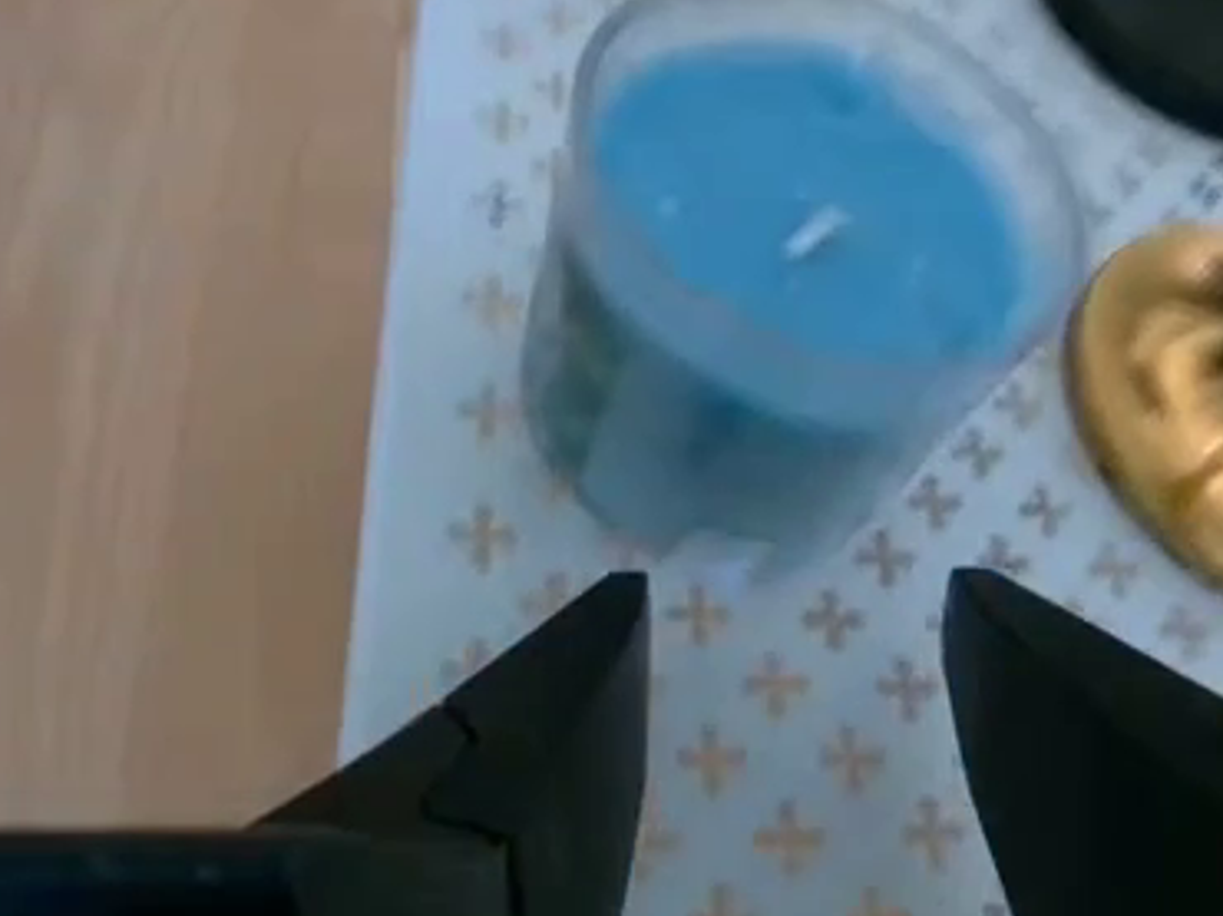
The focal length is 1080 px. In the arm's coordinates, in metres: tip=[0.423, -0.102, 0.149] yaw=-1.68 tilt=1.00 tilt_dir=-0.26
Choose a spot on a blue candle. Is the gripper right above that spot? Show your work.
Blue candle: at (788, 276)
Spot straight below the gripper: (762, 658)
Gap right in the picture ~ -0.008 m (measured in the arm's xy plane; from this camera angle, the point appears right of the landing spot)
Gap up in the picture ~ 0.019 m
Picture right, in the arm's axes = (cos(yaw), sin(yaw)) = (cos(-1.68), sin(-1.68)) = (-0.109, -0.994)
Picture up, in the arm's axes = (-sin(yaw), cos(yaw)) = (0.994, -0.109)
Move = gap right * picture right + gap up * picture up = -0.008 * (-0.109, -0.994) + 0.019 * (0.994, -0.109) = (0.020, 0.006) m
Target = tip + move = (0.423, -0.102) + (0.020, 0.006) = (0.443, -0.096) m
Length of the move = sqrt(0.020**2 + 0.006**2) = 0.021 m
Lined up (within 0.02 m)? 0.021 >= 0.02, so no
